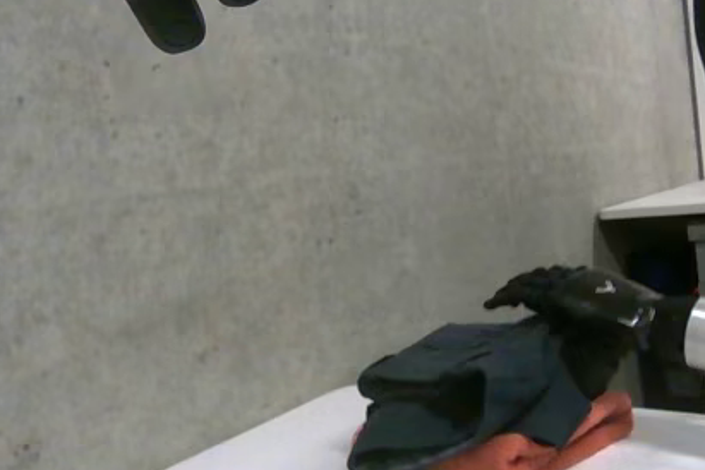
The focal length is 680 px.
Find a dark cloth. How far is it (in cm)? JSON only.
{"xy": [476, 381], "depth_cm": 59.5}
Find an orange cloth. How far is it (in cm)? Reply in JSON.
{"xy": [510, 463], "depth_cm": 56.2}
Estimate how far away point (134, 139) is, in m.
0.734
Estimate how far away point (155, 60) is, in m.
0.761
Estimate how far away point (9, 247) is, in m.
0.624
